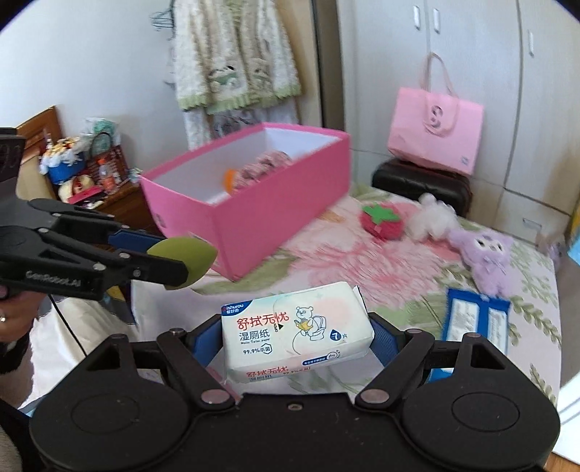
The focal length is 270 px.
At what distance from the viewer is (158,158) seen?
140.4cm

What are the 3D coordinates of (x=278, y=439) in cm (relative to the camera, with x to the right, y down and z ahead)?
(-0.3, 3.5, 4.4)

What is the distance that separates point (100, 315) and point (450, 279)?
895mm

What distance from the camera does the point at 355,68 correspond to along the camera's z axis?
0.85 m

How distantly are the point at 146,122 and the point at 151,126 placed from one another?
0.04 metres

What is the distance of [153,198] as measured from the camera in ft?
1.15

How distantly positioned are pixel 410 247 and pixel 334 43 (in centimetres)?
120.3

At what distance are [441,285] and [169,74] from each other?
163.6 centimetres

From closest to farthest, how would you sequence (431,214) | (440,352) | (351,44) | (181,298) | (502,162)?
1. (440,352)
2. (181,298)
3. (431,214)
4. (502,162)
5. (351,44)

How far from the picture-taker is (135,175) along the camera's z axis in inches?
43.12

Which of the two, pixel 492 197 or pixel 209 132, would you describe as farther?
pixel 209 132

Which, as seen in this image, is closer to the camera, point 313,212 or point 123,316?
point 313,212

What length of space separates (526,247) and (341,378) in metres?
0.38

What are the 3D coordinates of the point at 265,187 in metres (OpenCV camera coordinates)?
(-0.032, -0.079, 0.301)

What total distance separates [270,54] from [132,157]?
3.095 ft

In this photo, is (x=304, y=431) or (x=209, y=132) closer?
(x=304, y=431)

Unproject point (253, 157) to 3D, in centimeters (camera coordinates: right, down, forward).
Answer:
(-8.3, -20.5, 52.6)

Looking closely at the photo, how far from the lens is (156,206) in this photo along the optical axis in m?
0.36

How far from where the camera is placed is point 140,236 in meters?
0.20

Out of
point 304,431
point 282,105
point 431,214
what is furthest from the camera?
point 282,105

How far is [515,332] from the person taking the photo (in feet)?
0.73

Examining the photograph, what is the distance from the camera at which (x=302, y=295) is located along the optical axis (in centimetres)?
13.9

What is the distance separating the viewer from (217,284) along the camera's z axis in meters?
0.32
